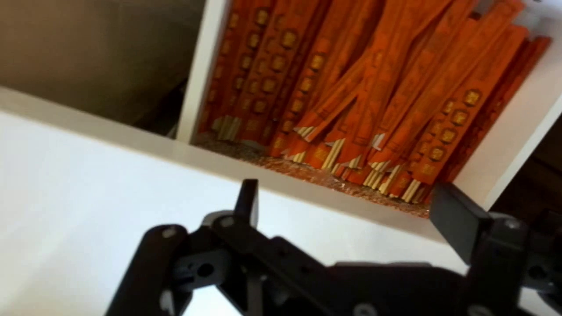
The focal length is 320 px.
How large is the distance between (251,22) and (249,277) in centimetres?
28.7

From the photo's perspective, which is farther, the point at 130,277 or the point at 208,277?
the point at 208,277

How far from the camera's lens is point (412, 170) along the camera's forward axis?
391mm

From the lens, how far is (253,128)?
379mm

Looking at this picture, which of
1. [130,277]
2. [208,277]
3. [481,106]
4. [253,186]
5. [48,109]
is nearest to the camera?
[130,277]

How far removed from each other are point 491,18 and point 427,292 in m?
0.325

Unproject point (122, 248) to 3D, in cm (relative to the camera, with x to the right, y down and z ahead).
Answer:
(-14.7, 8.1, 29.3)

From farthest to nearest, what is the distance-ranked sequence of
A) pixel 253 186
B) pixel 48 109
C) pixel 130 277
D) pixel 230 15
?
pixel 230 15, pixel 48 109, pixel 253 186, pixel 130 277

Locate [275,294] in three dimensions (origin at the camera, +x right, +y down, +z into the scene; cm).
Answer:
(-0.2, 3.9, 9.2)

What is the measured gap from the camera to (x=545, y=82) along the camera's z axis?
0.313m

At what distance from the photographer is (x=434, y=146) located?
377 millimetres

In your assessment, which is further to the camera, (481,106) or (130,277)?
(481,106)

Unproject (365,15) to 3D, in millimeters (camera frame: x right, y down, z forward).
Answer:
(83, -146, 327)

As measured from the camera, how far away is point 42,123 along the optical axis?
0.792 ft

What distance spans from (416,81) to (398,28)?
6.0 cm

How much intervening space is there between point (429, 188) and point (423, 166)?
1.42 inches

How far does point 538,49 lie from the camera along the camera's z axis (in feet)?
1.053

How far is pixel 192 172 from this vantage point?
262mm

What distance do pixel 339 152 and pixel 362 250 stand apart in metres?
0.126

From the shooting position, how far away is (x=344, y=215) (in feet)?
0.968

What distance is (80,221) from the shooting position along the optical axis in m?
0.279

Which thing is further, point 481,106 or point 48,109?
point 481,106

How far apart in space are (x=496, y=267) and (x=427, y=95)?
0.980 ft
